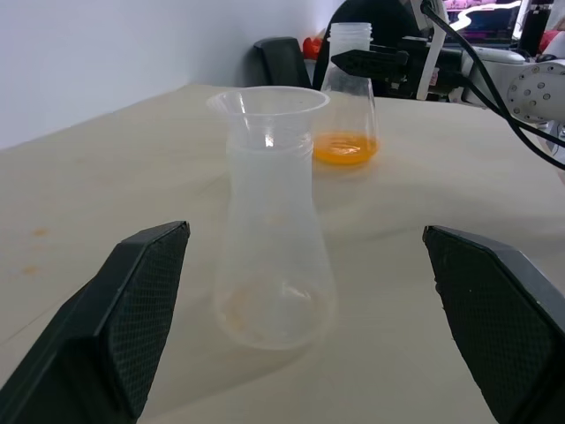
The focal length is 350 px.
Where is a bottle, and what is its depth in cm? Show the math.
Pixel: (346, 140)
Edges: (346, 23), (346, 163)
Size in pixels = 163 - 23 = 140 px
Real size ≈ 16.3 cm
Depth = focal length · real size / size in pixels = 350 · 16.3 / 140 = 40.8 cm
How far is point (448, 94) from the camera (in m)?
0.35
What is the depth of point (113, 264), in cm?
6.9
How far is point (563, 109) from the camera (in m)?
0.30
